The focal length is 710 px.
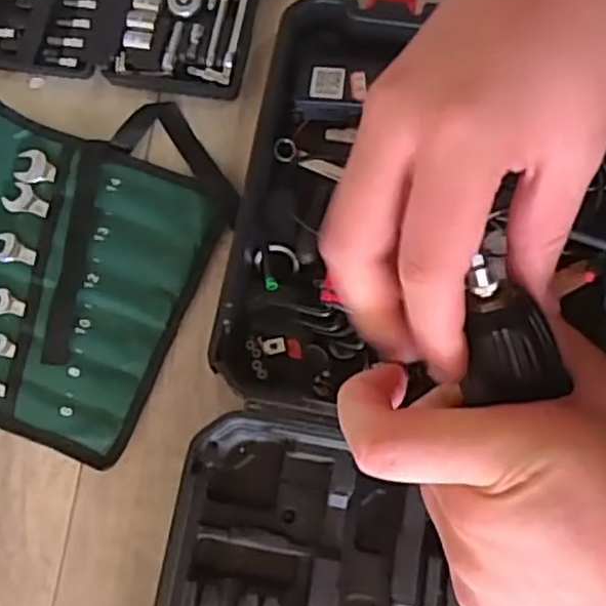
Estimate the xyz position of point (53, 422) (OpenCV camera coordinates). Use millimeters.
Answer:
(-181, 85, 533)

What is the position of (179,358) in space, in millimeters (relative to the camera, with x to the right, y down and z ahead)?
(-92, 40, 541)

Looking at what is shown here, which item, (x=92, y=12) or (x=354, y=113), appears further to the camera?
(x=92, y=12)

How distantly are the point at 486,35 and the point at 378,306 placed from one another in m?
0.096

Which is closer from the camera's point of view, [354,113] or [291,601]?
[291,601]

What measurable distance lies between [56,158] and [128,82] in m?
0.088

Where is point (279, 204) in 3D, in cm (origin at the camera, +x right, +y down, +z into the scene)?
(-1.8, -7.6, 53.9)

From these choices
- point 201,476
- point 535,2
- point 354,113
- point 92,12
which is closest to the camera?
point 535,2

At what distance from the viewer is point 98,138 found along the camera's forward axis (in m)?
0.595

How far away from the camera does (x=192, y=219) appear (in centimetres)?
56.1

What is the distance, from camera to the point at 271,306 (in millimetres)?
522

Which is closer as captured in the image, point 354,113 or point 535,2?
point 535,2

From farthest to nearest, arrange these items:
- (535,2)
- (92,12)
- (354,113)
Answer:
(92,12), (354,113), (535,2)

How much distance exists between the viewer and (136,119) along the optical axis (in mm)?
588

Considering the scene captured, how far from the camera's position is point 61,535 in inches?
20.59

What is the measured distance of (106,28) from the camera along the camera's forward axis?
59.5 cm

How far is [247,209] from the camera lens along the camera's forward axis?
1.799 ft

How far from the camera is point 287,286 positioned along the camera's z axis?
532mm

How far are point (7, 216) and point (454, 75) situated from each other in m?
0.459

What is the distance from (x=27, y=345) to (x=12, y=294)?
0.044 m

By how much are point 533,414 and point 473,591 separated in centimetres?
6.2

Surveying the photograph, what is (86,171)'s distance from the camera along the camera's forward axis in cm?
57.6

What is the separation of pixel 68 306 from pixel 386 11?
1.134 ft
